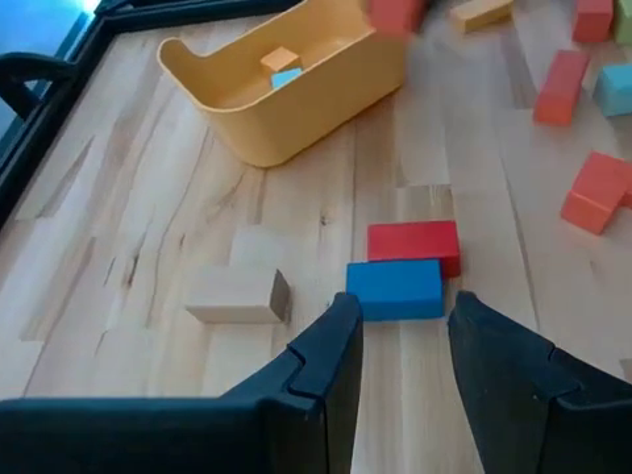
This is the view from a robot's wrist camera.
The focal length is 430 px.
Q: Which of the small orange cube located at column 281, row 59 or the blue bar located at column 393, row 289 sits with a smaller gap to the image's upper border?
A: the small orange cube
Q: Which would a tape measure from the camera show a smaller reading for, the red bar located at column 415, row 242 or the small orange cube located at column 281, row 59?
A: the red bar
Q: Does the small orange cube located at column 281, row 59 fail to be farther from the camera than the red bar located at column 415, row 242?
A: no
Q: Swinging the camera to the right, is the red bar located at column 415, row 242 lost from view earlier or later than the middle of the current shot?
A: later
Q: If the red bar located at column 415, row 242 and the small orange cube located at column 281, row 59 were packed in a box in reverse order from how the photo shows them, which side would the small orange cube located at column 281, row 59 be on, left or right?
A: right
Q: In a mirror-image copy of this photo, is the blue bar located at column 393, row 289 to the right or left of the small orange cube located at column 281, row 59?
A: left
